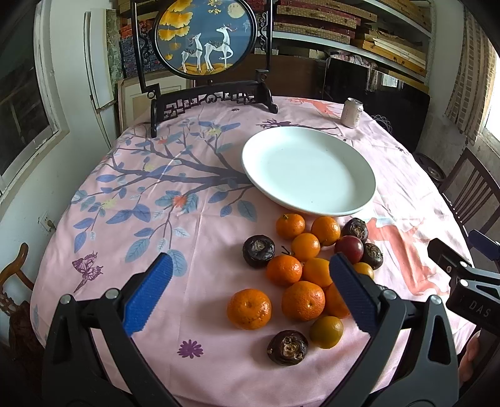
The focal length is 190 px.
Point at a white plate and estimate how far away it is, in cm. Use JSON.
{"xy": [306, 170], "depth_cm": 34.6}
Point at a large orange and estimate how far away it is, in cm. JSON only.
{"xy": [249, 308], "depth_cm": 16.0}
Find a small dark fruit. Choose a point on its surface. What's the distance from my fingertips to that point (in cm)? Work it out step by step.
Where the fingertips would meet: pixel (249, 248), depth ≈ 13.1 cm
Small dark fruit: pixel (257, 248), depth ≈ 22.1 cm
Forward = object depth − fingertip depth = 22.1 − 13.1 = 9.0 cm
Right of the fingertips ≈ 0.9 cm
Down from the fingertips ≈ 2.4 cm
Distance = √(forward² + right² + down²) = √(9.0² + 0.9² + 2.4²) = 9.4 cm
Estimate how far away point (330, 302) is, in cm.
16.6
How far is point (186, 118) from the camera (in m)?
0.512
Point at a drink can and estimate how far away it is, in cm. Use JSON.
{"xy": [353, 108], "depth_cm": 47.6}
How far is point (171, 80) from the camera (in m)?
1.030
